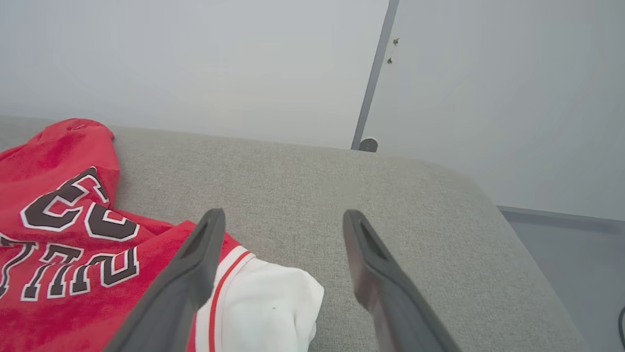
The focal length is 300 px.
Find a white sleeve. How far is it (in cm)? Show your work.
Pixel: (273, 296)
Opposite edges: (221, 318), (314, 334)
Size in the image = sqrt((314 - 221)^2 + (334 - 318)^2) = 94 px
Actual size ≈ 6.4 cm
Depth = focal length * actual size / size in the image = 300 * 6.4 / 94 = 20.4 cm
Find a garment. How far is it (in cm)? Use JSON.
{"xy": [27, 265], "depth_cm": 22.4}
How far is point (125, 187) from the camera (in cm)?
33.1
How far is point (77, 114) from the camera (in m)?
0.636
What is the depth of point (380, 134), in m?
0.703
